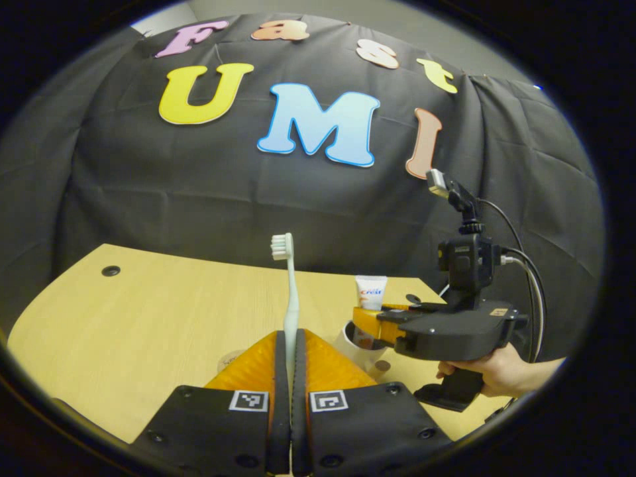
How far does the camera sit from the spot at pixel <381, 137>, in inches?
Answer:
Roughly 26.9 in from the viewpoint.
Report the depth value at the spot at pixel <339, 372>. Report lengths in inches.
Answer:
Approximately 3.3 in.
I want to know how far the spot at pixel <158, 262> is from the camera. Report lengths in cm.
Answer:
49.9 cm or so.
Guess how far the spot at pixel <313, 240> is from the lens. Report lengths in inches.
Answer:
31.0 in, roughly.
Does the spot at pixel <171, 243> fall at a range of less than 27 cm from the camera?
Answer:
No.
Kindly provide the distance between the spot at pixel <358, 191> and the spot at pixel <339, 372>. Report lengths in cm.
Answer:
They're about 73.2 cm apart.
